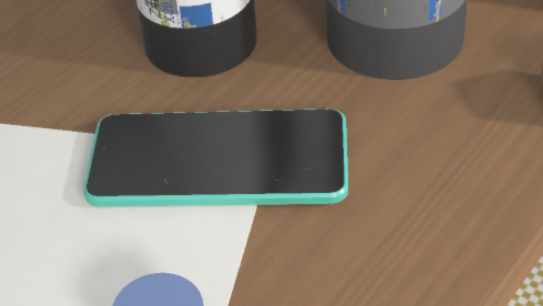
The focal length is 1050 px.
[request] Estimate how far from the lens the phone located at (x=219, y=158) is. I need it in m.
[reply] 0.605 metres.
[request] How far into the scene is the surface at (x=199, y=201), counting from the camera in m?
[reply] 0.586 metres.
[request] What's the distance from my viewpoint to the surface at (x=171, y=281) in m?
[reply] 0.505 metres.
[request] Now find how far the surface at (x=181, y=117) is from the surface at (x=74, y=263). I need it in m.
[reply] 0.117 metres.
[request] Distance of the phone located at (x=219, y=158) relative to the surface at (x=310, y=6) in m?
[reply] 0.167 metres.
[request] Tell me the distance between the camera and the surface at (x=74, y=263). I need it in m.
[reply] 0.564 metres.
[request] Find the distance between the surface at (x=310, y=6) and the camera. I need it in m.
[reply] 0.722 metres.
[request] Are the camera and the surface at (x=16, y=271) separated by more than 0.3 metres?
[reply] Yes.
